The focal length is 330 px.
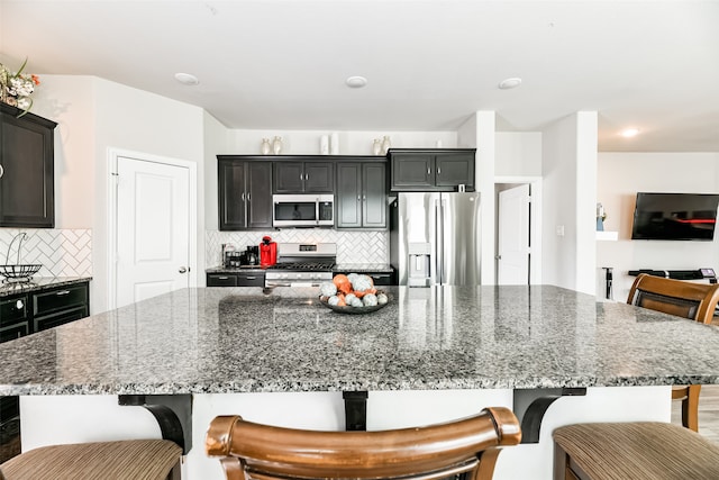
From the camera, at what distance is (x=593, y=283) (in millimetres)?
3816

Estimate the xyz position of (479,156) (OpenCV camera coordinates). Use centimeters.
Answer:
(138, -96, 385)

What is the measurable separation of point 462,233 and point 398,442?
337 centimetres

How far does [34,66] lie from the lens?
2.73 meters

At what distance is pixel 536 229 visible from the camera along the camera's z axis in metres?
4.49

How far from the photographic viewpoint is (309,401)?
3.49 feet

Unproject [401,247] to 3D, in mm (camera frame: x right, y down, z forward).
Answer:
(462, 86, 3672)

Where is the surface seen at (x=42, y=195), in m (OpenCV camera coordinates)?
(-2.61, -0.37, 2.75)

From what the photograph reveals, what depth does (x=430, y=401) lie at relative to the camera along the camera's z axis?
109 centimetres

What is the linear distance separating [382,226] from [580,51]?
2.52 meters

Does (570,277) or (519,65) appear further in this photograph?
(570,277)

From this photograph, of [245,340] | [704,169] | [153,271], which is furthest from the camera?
[704,169]

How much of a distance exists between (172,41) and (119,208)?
5.25ft

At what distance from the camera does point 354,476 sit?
450 millimetres

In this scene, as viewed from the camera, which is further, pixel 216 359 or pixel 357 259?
pixel 357 259

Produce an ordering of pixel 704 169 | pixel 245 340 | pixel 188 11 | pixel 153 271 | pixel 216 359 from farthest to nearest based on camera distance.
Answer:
pixel 704 169
pixel 153 271
pixel 188 11
pixel 245 340
pixel 216 359

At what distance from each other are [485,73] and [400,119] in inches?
50.3

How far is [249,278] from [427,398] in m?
3.13

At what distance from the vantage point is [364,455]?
1.46ft

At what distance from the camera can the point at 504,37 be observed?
2355 mm

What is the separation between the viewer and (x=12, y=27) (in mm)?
2258

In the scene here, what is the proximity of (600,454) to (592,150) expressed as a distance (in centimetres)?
386

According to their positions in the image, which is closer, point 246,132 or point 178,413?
point 178,413
